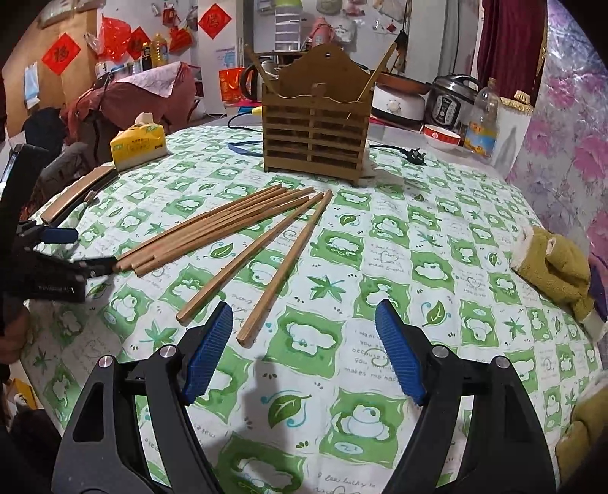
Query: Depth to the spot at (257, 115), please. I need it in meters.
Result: about 0.631 meters
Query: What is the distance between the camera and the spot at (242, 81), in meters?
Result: about 0.858 meters
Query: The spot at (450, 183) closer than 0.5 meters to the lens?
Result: yes
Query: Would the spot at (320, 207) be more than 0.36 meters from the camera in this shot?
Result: no
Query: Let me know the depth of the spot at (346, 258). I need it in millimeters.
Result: about 200 millimeters
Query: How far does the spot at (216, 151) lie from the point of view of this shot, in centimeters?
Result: about 38.9 centimeters
